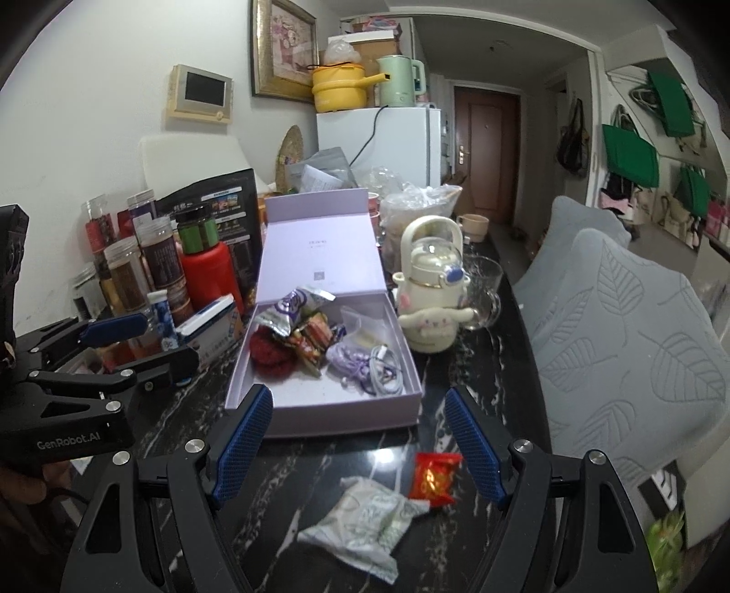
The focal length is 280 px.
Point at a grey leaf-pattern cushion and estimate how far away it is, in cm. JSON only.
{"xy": [536, 291], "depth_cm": 79.2}
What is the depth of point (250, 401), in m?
0.098
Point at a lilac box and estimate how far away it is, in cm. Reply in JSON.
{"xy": [320, 241], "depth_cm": 53.5}
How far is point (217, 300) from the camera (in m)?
0.433
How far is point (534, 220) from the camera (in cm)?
273.1
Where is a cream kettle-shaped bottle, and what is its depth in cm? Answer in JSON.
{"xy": [432, 283], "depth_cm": 35.0}
